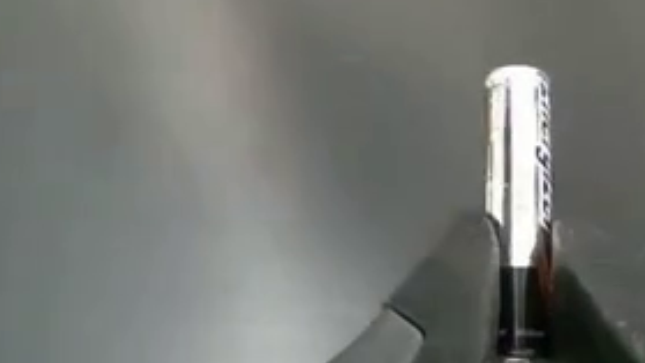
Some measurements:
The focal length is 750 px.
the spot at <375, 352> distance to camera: 6.8 cm
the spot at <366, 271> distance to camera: 15.4 cm
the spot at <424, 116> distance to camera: 16.2 cm
